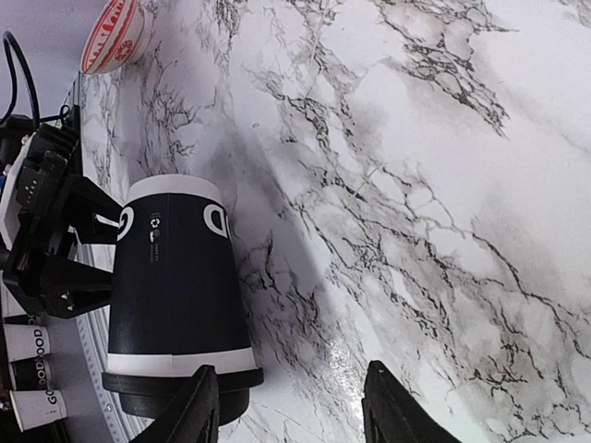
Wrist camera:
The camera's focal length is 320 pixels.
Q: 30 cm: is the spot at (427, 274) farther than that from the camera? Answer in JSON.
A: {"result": false}
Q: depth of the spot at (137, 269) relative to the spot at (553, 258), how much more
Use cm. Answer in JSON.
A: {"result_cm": 3.4}
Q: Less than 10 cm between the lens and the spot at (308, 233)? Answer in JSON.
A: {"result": false}
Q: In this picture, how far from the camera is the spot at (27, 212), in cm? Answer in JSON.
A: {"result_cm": 16.9}
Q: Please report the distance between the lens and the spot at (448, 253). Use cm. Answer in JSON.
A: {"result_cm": 12.7}
